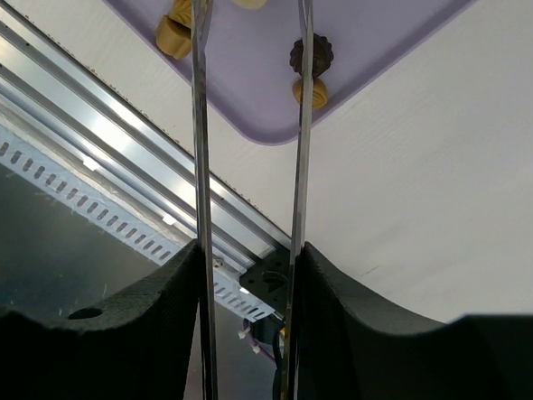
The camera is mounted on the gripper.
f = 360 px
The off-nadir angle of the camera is 36°.
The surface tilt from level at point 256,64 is 1°.
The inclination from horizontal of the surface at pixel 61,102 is 1°.
